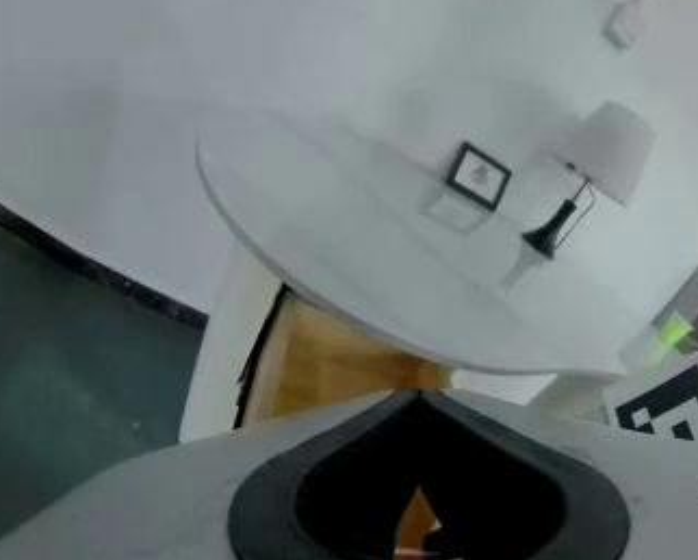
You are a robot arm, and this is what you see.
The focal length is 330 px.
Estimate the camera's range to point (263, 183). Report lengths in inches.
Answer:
11.4
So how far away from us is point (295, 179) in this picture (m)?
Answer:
0.331
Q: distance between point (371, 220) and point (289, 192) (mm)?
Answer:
94
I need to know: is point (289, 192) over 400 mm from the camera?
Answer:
No.
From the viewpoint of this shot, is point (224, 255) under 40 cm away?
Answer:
No.
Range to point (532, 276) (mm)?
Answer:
489
